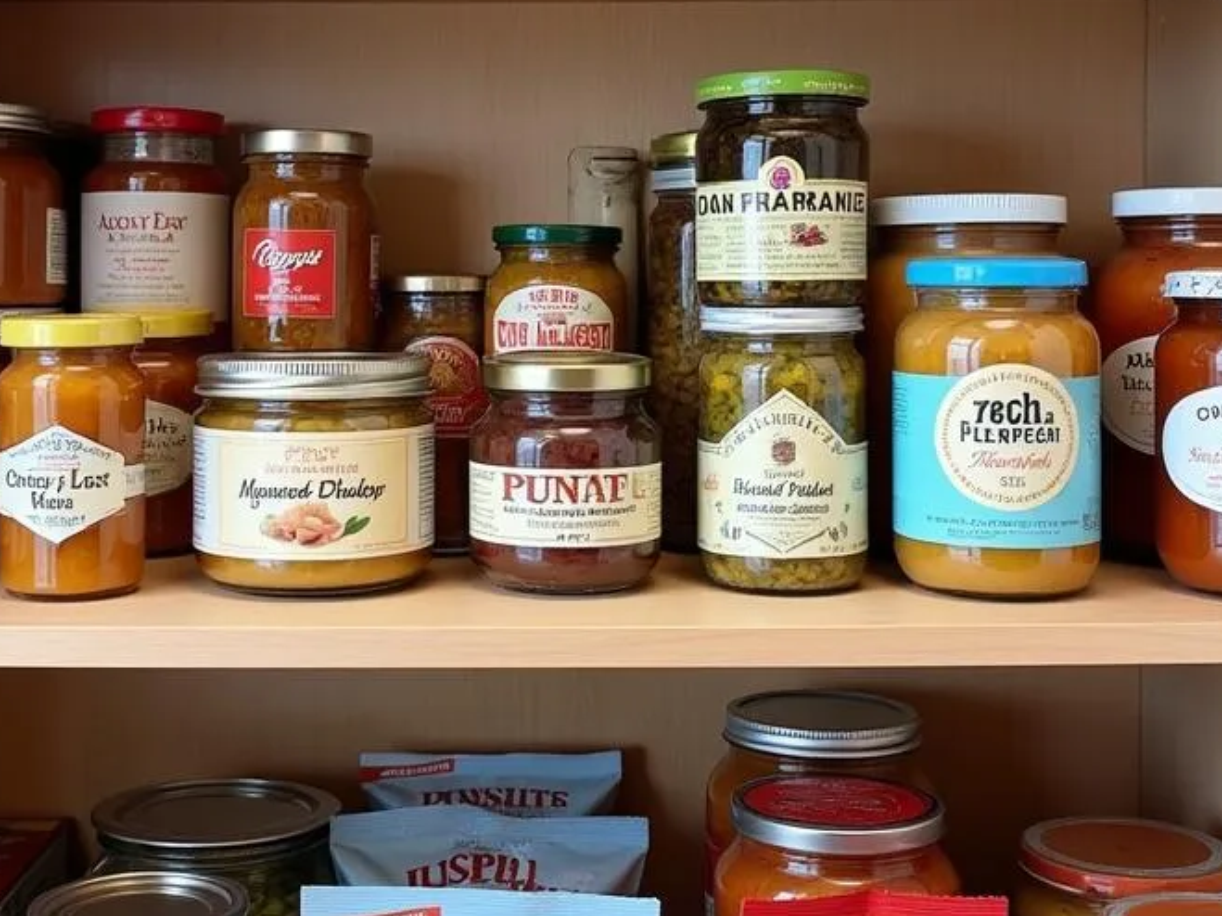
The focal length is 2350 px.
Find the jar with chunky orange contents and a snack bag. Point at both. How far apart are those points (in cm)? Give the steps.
Jar with chunky orange contents: at (807, 866), depth ~ 100.7 cm
Snack bag: at (492, 852), depth ~ 107.2 cm
Difference in the image plane ~ 13.6 cm
Depth difference = 107.2 - 100.7 = 6.5 cm
Distance = sqrt(difference in the image plane**2 + depth difference**2) = sqrt(13.6**2 + 6.5**2) = 15.1 cm
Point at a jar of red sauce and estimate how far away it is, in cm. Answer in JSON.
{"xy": [1145, 314], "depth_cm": 101.9}
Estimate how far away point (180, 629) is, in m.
0.921
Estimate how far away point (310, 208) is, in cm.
104.2
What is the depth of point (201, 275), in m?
1.081
